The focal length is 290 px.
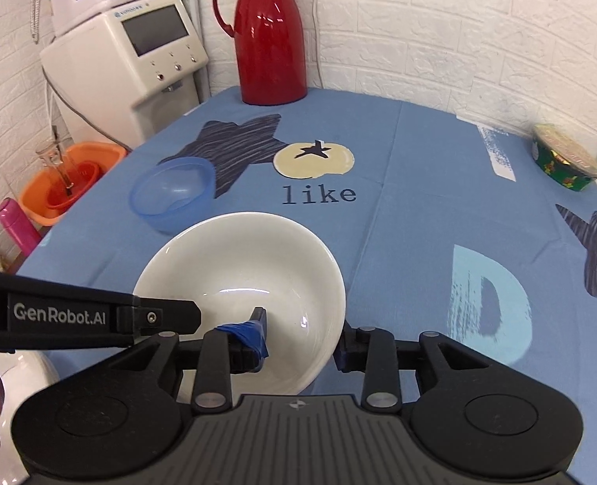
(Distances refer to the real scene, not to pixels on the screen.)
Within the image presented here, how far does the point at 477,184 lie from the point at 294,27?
408mm

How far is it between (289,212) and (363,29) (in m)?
0.42

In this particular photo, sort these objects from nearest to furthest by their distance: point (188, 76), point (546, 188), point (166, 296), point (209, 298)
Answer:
point (166, 296) → point (209, 298) → point (546, 188) → point (188, 76)

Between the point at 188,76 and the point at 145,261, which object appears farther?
the point at 188,76

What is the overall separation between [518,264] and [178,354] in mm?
318

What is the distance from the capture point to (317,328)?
0.460 ft

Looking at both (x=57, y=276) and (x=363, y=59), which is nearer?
(x=57, y=276)

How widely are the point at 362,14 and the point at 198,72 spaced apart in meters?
0.43

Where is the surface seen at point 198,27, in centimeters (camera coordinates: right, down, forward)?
(-23.8, -51.2, 53.0)

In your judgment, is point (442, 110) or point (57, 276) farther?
point (442, 110)

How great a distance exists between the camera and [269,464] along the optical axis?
39mm

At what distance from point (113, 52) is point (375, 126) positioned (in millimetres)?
519

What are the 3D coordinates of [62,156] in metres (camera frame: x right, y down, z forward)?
(-0.578, -0.211, 0.522)

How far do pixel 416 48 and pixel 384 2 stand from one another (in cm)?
11.0

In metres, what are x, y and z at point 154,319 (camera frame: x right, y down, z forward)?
(-0.054, 0.029, 0.097)

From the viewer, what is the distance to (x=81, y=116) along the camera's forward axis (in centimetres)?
56.9

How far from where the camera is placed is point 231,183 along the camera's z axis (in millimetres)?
351

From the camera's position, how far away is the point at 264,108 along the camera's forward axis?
1.654 ft

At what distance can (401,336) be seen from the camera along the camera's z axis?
0.699 feet

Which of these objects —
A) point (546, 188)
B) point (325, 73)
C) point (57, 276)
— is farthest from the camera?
point (325, 73)

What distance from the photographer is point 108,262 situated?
0.28 m

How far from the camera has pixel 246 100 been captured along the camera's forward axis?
1.738ft

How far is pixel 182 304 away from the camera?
0.11 metres
